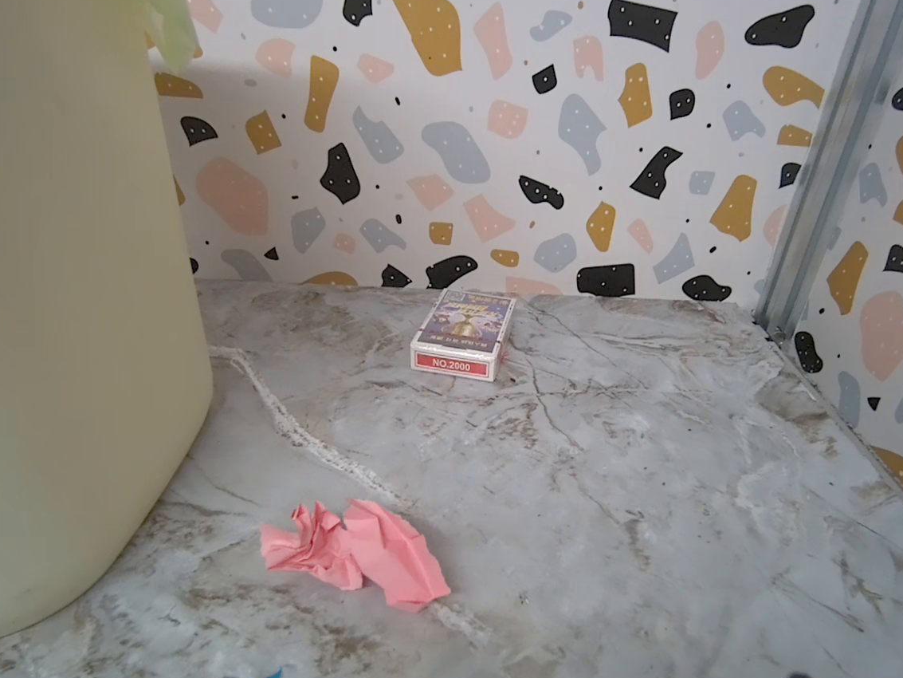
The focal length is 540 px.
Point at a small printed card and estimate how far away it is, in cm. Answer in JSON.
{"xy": [459, 340], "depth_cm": 36.9}
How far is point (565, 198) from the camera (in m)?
0.471
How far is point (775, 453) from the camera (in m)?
0.331
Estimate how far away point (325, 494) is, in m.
0.276
